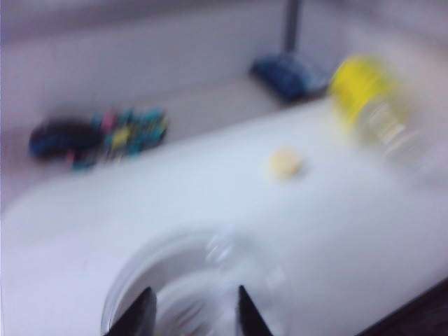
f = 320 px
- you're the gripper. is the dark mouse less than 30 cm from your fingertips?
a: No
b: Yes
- a
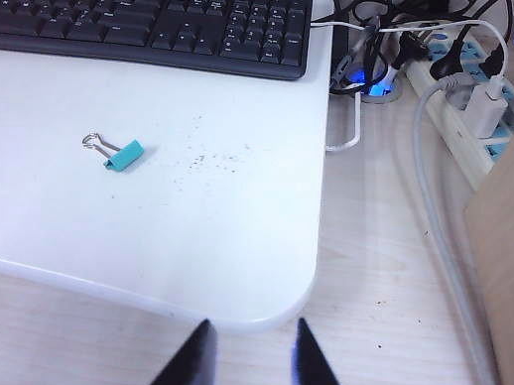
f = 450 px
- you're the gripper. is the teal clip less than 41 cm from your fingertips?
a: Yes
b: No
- a
